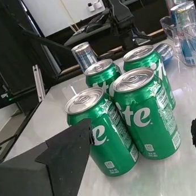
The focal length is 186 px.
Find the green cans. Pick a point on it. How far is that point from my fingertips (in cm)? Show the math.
Where the fingertips would meet: pixel (142, 125), depth ≈ 10.9 cm
Green cans: pixel (139, 105), depth ≈ 21.0 cm
Forward = object depth - fingertip depth = 21.0 - 10.9 = 10.1 cm
Right of the fingertips ≈ 0.6 cm
Down from the fingertips ≈ -0.6 cm
Total distance = √(forward² + right² + down²) = √(10.1² + 0.6² + (-0.6)²) = 10.1 cm
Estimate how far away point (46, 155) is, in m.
0.064
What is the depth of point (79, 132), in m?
0.086
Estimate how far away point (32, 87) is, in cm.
79.9
